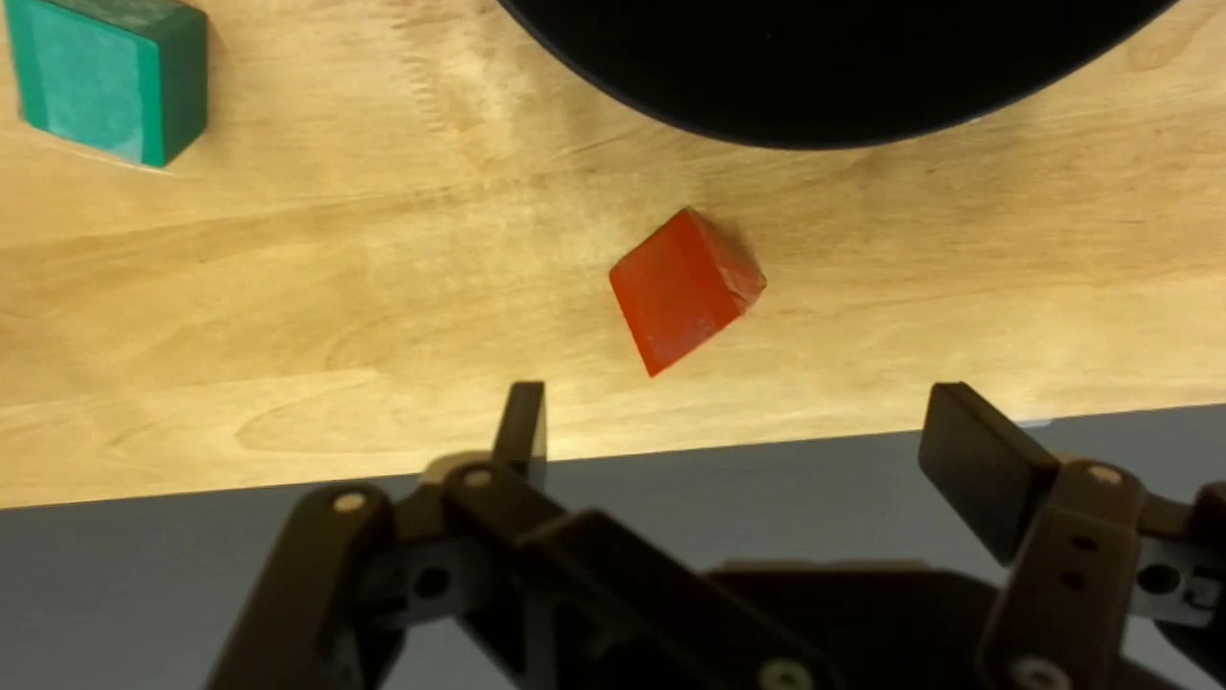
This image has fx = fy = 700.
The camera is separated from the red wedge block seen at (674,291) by 24 centimetres.
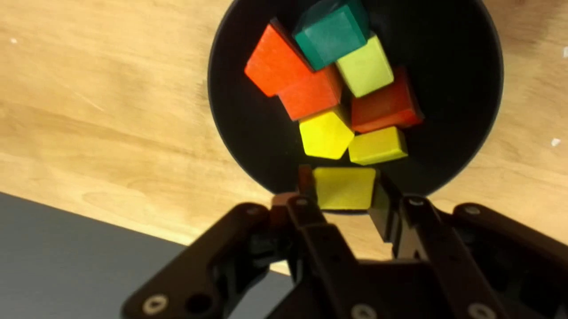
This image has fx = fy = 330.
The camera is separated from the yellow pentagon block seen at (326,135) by 23 centimetres.
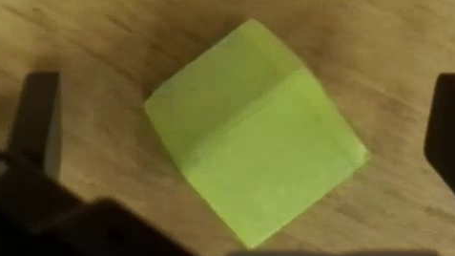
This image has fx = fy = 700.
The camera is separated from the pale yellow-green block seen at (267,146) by 14 centimetres.
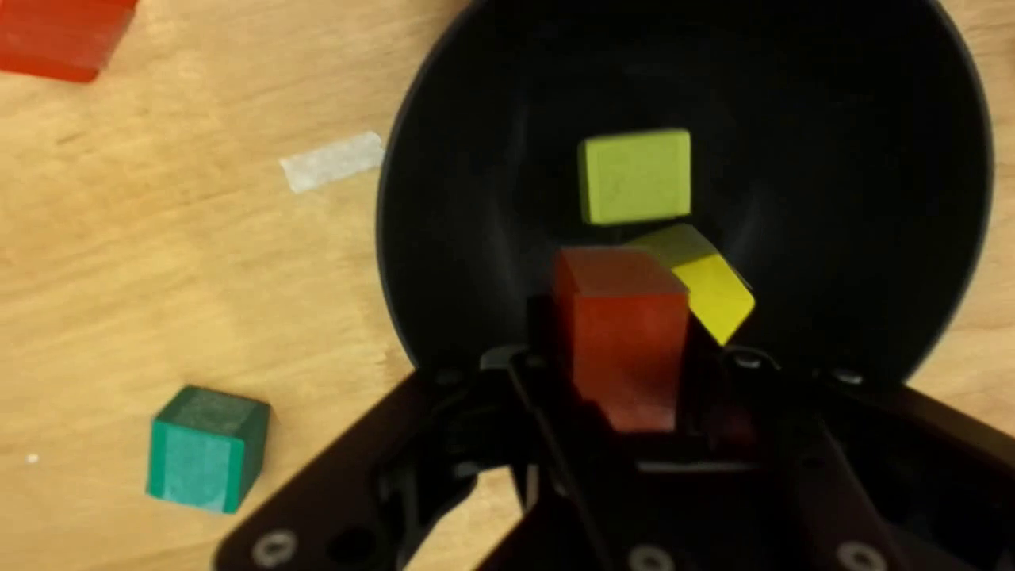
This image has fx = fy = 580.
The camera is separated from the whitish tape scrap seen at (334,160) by 22 centimetres.
